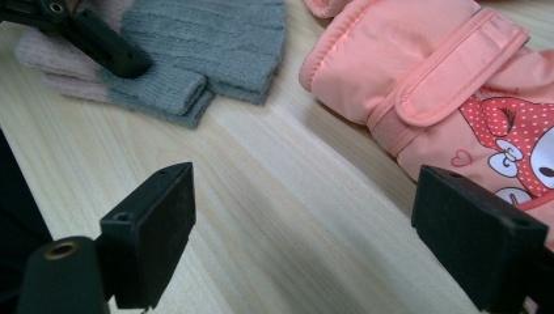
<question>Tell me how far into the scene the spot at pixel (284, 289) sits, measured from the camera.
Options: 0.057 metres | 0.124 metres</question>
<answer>0.124 metres</answer>
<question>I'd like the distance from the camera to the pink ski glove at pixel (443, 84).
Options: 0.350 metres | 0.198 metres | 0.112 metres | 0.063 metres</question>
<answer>0.112 metres</answer>
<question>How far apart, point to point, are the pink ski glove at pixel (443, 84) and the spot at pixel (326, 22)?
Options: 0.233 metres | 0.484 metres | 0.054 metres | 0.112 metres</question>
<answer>0.112 metres</answer>
